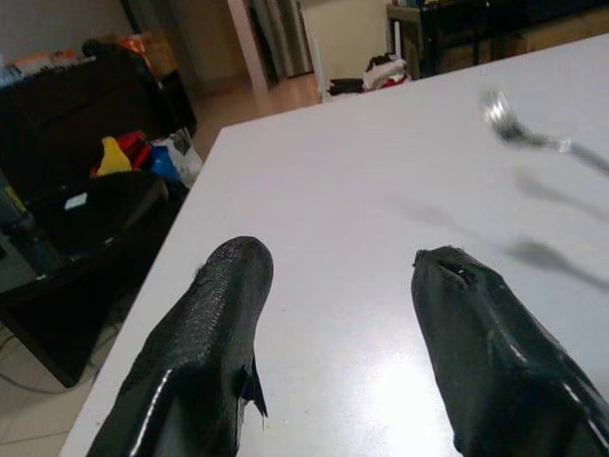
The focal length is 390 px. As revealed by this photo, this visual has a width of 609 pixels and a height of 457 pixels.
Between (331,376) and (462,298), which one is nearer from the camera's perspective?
(462,298)

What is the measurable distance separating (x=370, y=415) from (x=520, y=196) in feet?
0.799

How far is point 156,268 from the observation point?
0.385 m

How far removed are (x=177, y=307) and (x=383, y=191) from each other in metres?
0.355

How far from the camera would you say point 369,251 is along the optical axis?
0.329 metres

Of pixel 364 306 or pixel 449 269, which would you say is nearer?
pixel 449 269

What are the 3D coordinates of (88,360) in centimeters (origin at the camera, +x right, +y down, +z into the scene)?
(-66.2, 39.4, 115.8)

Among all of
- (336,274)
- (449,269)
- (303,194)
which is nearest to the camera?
(449,269)

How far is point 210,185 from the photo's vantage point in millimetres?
526

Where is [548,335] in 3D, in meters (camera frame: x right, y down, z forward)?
(0.042, 0.019, 0.068)

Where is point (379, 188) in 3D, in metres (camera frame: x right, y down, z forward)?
(0.075, -0.044, 0.416)

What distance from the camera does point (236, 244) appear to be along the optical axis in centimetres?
9.3

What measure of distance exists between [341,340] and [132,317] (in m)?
0.185

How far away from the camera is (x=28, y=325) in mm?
966

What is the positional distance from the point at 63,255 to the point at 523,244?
104.6 cm

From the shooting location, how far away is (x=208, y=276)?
3.09 inches

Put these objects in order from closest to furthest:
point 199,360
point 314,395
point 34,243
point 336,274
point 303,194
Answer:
point 199,360 < point 314,395 < point 336,274 < point 303,194 < point 34,243

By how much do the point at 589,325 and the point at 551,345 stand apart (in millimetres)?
205

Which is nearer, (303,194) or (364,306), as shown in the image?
(364,306)

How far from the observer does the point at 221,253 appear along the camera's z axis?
88 mm

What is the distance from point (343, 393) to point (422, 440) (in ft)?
0.160

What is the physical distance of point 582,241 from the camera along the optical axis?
0.282 meters

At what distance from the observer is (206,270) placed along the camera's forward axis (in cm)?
8.2
